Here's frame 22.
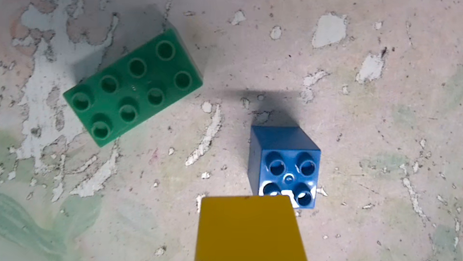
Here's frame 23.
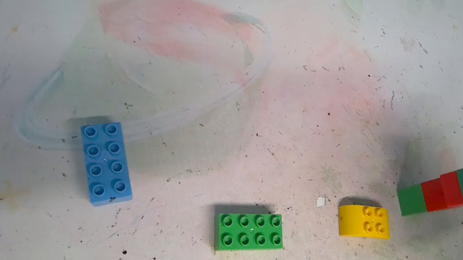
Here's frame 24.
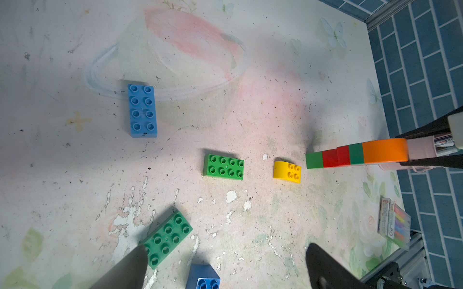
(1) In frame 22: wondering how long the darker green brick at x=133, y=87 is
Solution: The estimated length of the darker green brick at x=133, y=87 is 62 mm.
